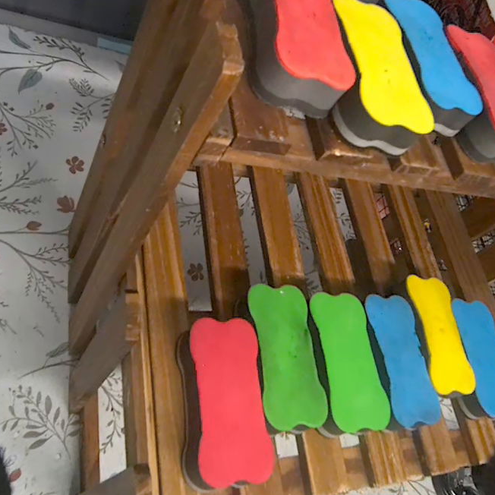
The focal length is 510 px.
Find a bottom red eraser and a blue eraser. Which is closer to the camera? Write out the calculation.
Bottom red eraser: at (236, 445), depth ≈ 22.5 cm
Blue eraser: at (388, 312), depth ≈ 30.5 cm
Depths: 22.5 < 30.5
Answer: bottom red eraser
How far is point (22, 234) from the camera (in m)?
0.408
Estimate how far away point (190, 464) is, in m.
0.223
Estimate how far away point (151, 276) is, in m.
0.265
